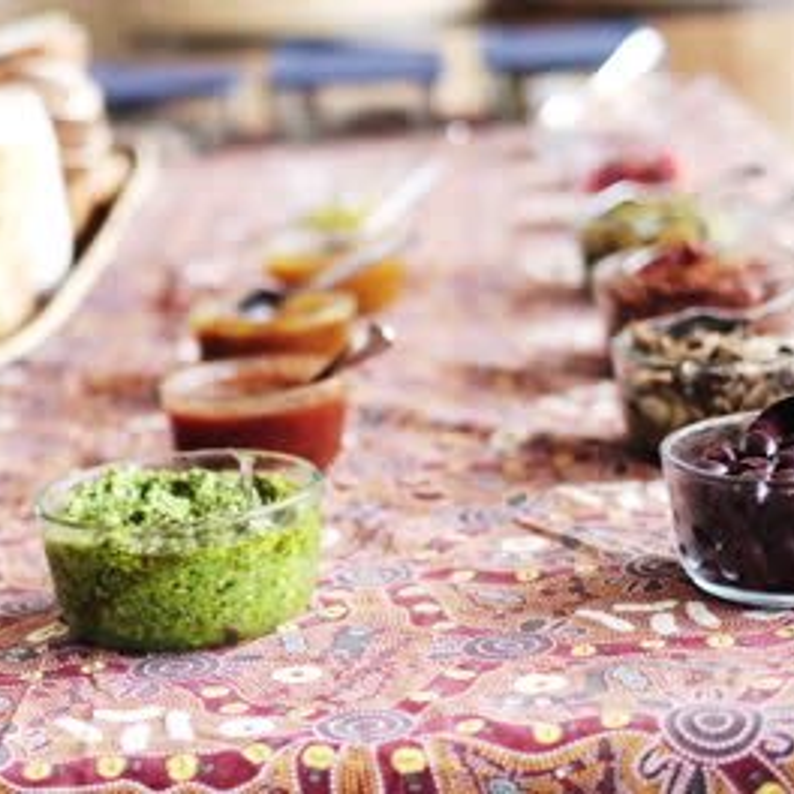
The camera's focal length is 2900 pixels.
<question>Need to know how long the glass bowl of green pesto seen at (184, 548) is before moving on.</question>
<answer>12 centimeters</answer>
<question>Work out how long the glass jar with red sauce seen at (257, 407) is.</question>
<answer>10 centimeters</answer>
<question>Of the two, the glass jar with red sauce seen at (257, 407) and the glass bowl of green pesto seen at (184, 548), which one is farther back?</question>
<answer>The glass jar with red sauce</answer>
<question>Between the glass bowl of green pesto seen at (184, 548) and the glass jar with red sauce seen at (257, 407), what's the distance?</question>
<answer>25 centimeters</answer>
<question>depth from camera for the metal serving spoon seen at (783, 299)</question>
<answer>161 centimeters</answer>
